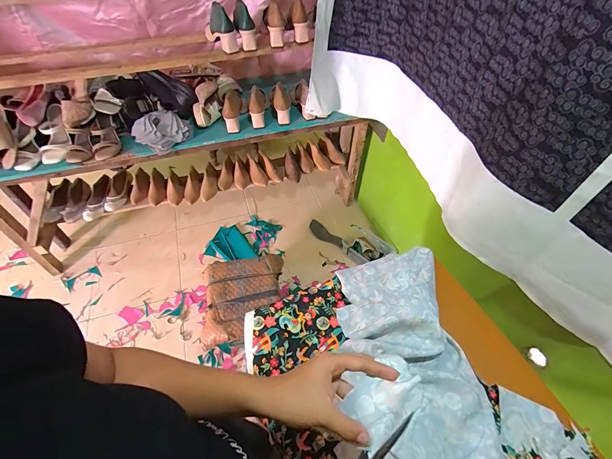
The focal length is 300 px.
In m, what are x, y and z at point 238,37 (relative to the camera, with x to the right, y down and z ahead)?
(-0.243, -0.691, 1.096)

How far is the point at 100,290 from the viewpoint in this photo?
58.02 inches

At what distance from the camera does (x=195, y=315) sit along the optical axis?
1388 mm

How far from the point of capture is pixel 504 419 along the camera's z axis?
0.53 meters

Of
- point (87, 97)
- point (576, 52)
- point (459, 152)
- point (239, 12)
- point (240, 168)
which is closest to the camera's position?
point (576, 52)

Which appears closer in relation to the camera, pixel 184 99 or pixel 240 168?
pixel 184 99

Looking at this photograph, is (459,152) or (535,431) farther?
(459,152)

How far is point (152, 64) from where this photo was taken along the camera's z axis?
1066 mm

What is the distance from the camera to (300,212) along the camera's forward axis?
1756 millimetres

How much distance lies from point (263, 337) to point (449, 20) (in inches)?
37.52

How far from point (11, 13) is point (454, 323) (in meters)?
1.68

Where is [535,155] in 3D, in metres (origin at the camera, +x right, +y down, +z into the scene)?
(0.470, -0.151, 0.621)

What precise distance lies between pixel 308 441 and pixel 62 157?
1238mm

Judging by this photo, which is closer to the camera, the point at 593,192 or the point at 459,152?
the point at 593,192

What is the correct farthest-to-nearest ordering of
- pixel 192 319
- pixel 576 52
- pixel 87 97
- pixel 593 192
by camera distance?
pixel 192 319 → pixel 87 97 → pixel 593 192 → pixel 576 52

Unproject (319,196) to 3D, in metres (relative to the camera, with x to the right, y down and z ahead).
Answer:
(0.080, -0.199, 1.838)

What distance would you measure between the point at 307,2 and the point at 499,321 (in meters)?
1.46

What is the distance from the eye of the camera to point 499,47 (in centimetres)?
68.4

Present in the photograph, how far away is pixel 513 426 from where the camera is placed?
52.4 centimetres

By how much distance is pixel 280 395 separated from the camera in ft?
0.98

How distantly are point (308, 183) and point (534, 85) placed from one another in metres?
1.35

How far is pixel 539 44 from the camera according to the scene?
0.59 m

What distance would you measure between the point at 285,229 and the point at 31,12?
4.303 ft
